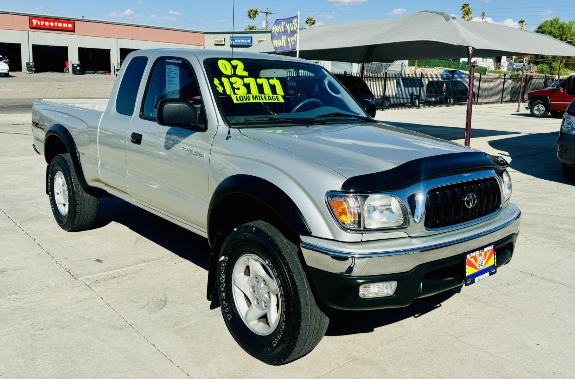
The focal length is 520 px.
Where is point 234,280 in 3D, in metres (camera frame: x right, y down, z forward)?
(-0.33, 0.57, 3.29)

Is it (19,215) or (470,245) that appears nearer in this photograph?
(470,245)

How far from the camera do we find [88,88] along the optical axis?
3153 cm

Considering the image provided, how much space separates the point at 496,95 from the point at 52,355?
109 feet

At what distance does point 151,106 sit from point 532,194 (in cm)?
593

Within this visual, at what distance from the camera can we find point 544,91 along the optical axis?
2200cm

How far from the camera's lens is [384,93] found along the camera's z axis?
25609 mm

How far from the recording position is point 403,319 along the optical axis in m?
3.79

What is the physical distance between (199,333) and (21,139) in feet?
33.7

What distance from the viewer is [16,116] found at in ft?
55.4

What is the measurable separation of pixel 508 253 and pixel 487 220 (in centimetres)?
34

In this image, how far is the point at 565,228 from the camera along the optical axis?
6.07m

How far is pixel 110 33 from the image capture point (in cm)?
5531

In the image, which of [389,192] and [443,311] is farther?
[443,311]

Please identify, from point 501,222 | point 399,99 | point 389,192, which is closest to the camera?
point 389,192

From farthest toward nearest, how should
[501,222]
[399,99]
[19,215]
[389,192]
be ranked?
1. [399,99]
2. [19,215]
3. [501,222]
4. [389,192]

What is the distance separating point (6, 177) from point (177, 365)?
20.8ft

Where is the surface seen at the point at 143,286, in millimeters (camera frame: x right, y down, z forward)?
(-1158, 780, 4219)

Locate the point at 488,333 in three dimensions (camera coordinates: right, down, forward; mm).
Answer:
(1373, 985, 3582)

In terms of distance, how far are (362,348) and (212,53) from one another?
2453 mm

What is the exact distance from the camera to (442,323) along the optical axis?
372 cm

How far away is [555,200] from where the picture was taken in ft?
24.2

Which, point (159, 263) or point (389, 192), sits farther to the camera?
point (159, 263)
